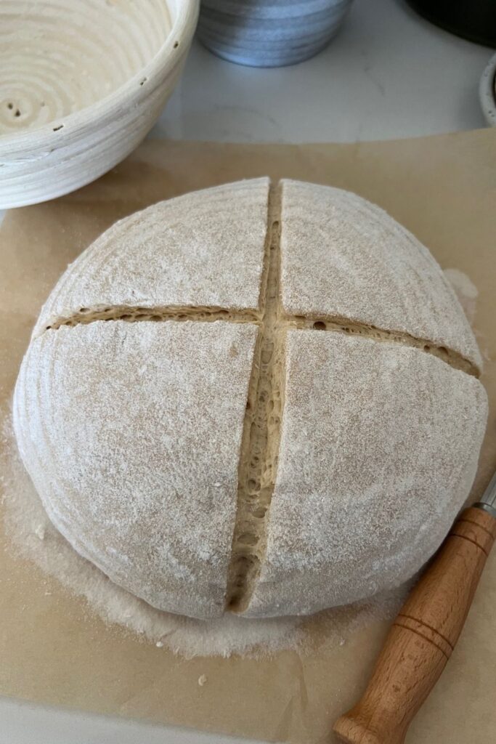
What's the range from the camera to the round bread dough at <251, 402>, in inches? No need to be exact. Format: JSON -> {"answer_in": 17}
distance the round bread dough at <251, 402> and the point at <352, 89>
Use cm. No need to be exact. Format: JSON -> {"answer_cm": 30}
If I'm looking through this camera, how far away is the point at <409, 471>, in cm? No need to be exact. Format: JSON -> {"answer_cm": 43}
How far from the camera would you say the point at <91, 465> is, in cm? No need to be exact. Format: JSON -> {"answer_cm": 43}
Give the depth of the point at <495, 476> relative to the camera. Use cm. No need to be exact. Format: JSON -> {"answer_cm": 47}
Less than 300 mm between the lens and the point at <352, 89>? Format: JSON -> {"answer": false}
